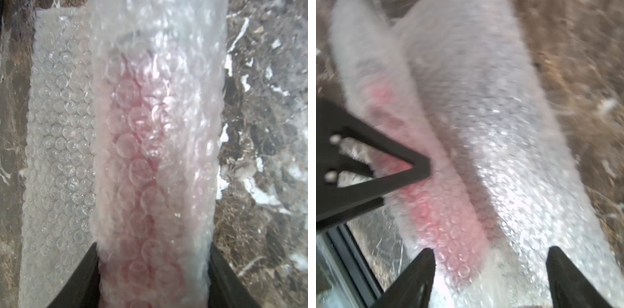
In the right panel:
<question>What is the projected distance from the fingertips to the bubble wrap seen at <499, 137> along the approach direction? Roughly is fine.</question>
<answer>about 10 cm</answer>
